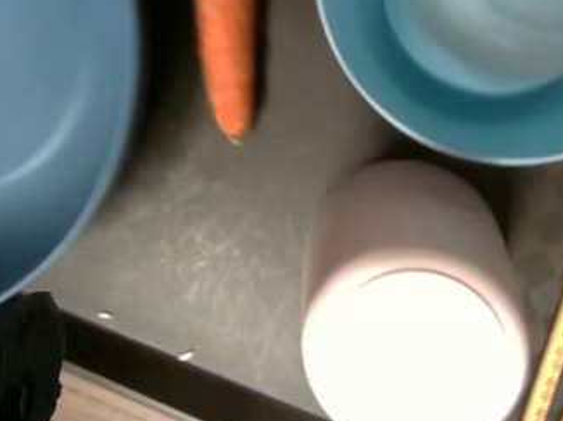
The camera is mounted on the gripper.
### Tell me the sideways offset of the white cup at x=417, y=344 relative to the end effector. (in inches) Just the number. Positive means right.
+0.9

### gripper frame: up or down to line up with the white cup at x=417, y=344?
down

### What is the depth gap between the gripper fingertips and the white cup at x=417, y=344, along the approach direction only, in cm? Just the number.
3.1

